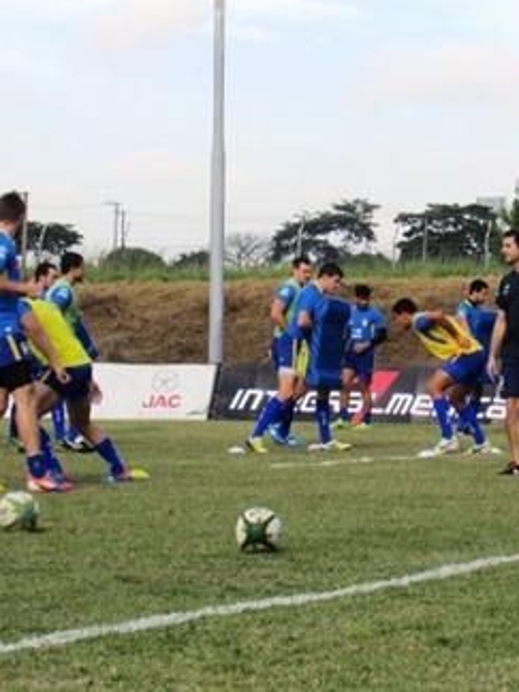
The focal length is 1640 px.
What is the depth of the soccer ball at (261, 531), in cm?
769.5
